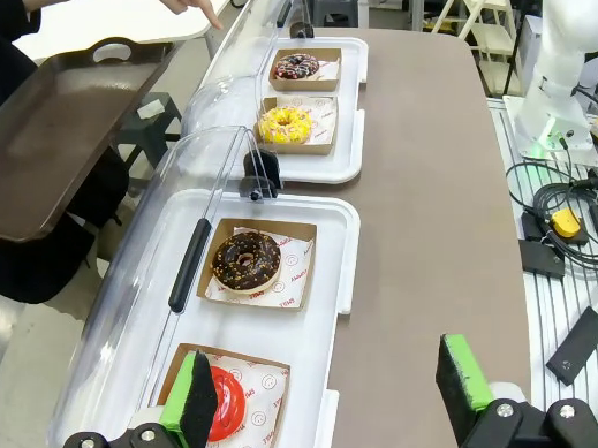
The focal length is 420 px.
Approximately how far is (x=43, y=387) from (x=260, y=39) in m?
1.490

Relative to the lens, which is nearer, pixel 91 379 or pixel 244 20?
pixel 91 379

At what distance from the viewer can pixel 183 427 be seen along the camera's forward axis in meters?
0.110

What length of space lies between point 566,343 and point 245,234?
1.855 ft

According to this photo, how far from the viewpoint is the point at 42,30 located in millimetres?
1328

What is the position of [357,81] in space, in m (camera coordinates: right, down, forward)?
(0.118, -0.284, 0.795)

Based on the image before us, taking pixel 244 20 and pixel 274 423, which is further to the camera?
pixel 244 20

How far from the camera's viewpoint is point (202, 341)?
0.508 m

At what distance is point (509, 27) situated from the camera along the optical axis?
1696 millimetres

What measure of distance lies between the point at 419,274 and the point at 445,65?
1.802ft

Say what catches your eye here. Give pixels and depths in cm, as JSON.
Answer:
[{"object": "red donut", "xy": [228, 400], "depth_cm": 43.7}]

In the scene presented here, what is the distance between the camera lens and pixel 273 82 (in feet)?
2.629

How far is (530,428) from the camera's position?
0.302 ft

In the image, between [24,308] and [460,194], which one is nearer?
[460,194]

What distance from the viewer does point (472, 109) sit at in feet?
2.488

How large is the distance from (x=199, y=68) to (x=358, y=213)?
89.22 inches

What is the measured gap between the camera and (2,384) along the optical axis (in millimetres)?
1335

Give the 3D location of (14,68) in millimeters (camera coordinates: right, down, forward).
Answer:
(-485, -269, 564)
